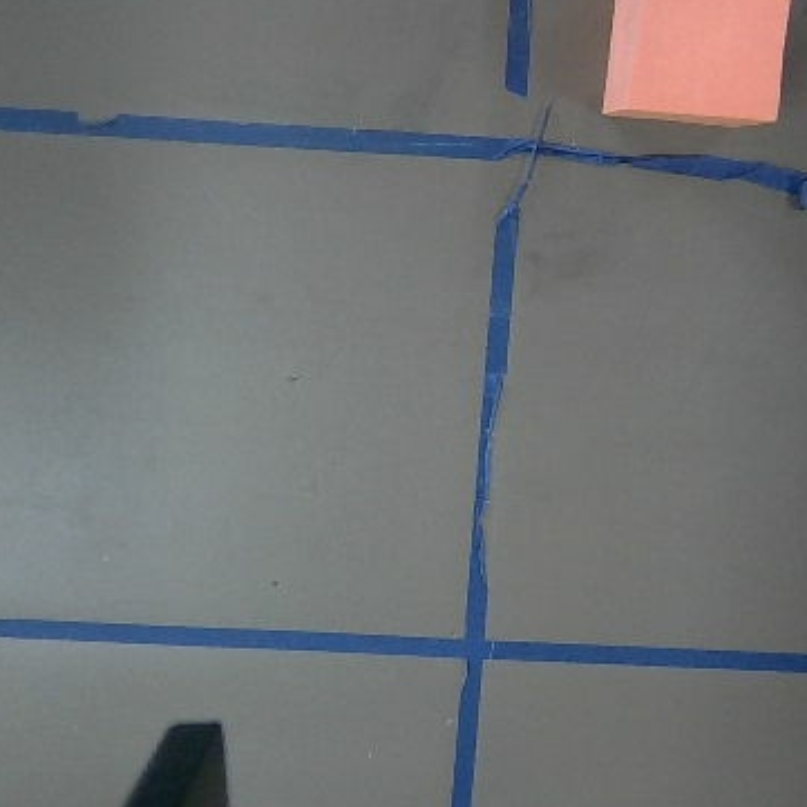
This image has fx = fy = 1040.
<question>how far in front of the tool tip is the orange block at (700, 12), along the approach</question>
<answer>It's 247 mm.</answer>
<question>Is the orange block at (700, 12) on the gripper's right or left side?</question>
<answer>It's right for the orange block at (700, 12).</answer>
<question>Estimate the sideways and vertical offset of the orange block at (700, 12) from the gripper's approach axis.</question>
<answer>Move 76 mm right and 166 mm up.</answer>
